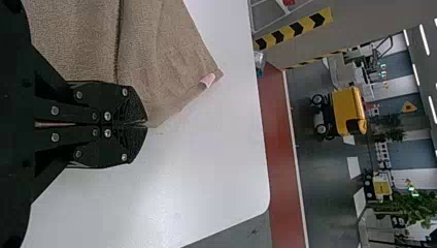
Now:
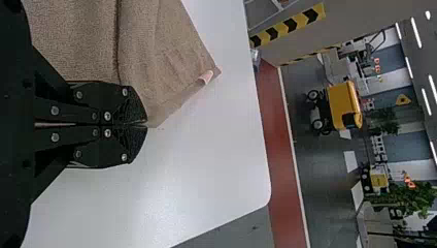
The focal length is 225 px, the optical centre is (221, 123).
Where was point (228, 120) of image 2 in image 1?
[228, 125]
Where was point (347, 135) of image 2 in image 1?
[351, 141]
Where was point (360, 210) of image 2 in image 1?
[362, 217]
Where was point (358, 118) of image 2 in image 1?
[362, 124]
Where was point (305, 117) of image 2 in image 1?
[309, 121]
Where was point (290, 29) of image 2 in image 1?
[296, 33]
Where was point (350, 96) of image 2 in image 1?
[355, 102]
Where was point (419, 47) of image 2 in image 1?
[427, 54]
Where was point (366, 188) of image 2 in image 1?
[368, 195]
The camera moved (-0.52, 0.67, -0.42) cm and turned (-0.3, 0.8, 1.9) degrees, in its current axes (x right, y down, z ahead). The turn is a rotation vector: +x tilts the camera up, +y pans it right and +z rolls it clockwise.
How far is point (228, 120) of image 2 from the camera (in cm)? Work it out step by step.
Same point in image 1: (228, 125)
Lens distortion: small
With the camera's turn undone = (228, 125) rotated by (0.3, -0.8, -1.9) degrees = (225, 124)
Shift in y = 124 - 120 = 4 px, too small to triangulate
Depth by eye ≈ 39.3 cm
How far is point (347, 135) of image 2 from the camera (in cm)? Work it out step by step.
Same point in image 1: (351, 141)
Lens distortion: small
With the camera's turn undone = (351, 141) rotated by (0.3, -0.8, -1.9) degrees = (347, 135)
Shift in x = 347 - 347 = 0 px, too small to triangulate
Depth by eye ≈ 680.9 cm
